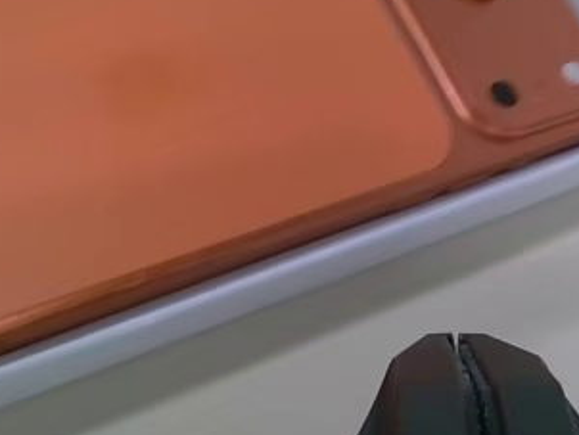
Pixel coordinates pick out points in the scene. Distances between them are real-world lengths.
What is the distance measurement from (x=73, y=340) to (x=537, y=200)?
4.42 inches

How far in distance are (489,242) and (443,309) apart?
0.022m

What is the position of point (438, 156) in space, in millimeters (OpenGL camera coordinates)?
(33, 14, -168)

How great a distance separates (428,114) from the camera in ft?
0.567

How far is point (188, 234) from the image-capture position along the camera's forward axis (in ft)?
0.494

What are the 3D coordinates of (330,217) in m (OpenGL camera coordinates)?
(0.009, 0.000, -0.158)

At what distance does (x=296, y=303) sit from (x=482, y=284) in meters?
0.045

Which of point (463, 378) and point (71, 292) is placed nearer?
point (463, 378)

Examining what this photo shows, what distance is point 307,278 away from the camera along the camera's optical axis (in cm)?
16.1

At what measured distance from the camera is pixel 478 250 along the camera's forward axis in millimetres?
177

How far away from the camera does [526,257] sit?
179 mm

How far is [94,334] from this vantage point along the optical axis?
145mm

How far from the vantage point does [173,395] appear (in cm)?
15.1

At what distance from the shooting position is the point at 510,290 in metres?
0.174

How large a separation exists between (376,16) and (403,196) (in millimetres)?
47

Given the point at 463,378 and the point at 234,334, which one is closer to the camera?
the point at 463,378

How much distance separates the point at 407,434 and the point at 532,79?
13.4 cm

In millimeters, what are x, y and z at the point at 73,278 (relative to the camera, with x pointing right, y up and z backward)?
(-39, -12, -144)

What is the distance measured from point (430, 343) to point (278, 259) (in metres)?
0.074

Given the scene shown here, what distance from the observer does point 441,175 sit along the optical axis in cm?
16.7
